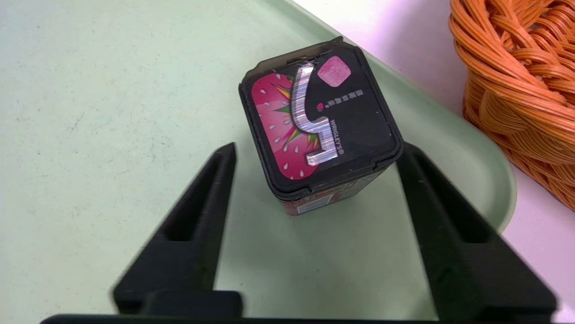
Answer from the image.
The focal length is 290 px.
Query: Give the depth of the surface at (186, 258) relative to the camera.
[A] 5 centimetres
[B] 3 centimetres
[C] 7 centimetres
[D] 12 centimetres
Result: [C] 7 centimetres
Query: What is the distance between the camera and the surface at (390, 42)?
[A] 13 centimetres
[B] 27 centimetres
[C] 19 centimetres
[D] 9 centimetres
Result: [C] 19 centimetres
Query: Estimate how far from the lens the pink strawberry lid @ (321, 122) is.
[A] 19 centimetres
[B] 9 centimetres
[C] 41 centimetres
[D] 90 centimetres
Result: [B] 9 centimetres
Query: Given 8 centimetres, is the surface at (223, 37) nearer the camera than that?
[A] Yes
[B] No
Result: [B] No
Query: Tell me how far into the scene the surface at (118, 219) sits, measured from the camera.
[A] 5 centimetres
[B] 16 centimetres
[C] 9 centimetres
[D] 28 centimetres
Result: [B] 16 centimetres
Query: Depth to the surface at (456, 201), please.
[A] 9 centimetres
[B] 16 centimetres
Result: [A] 9 centimetres
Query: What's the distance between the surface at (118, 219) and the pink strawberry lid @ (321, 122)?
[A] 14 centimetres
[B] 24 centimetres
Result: [A] 14 centimetres
